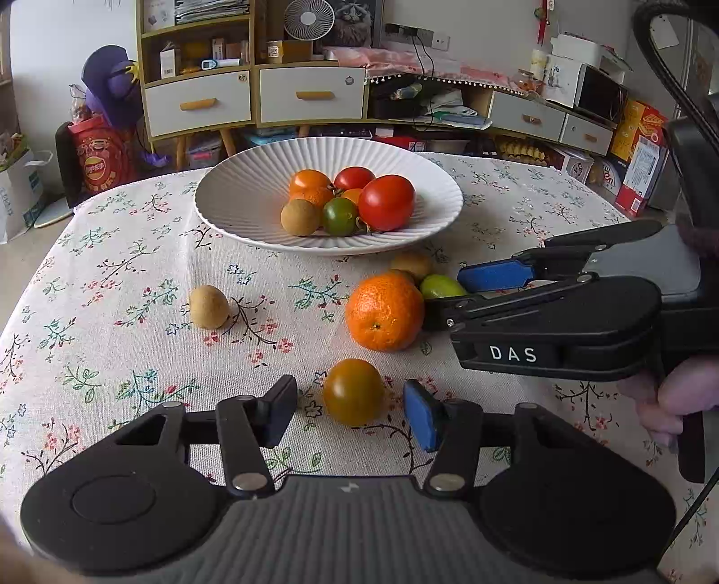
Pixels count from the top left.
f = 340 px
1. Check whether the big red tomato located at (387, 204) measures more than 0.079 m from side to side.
No
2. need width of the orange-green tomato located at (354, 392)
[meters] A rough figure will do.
About 0.03 m, judging by the image.
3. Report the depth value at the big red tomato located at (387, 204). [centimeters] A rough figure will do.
About 21 cm.
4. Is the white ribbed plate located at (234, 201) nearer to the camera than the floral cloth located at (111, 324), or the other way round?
The floral cloth is in front.
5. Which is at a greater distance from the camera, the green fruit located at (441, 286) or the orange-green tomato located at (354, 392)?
I'd go with the green fruit.
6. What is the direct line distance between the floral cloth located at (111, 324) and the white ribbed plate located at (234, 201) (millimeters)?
Just about 131 mm.
